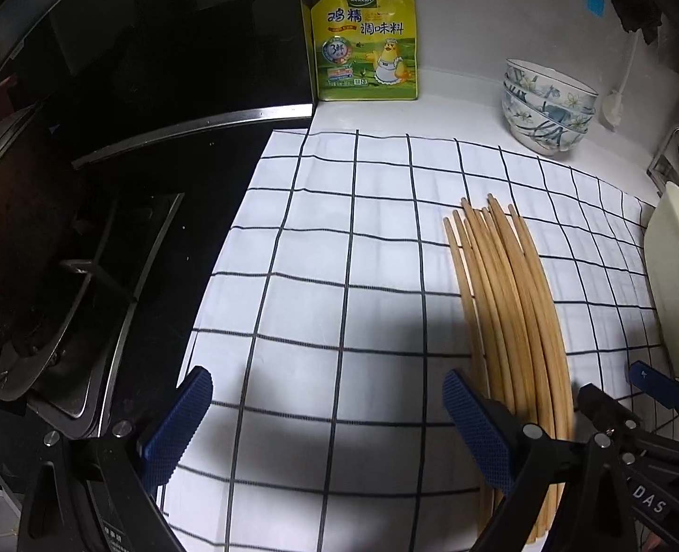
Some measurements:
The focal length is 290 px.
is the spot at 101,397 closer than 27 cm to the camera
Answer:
Yes
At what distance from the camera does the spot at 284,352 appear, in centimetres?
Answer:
14.7 cm
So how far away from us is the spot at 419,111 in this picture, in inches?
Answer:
11.7 in
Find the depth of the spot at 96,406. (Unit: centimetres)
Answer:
12.7 cm
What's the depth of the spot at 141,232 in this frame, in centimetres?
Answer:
20.9 cm
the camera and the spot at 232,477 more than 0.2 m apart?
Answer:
No
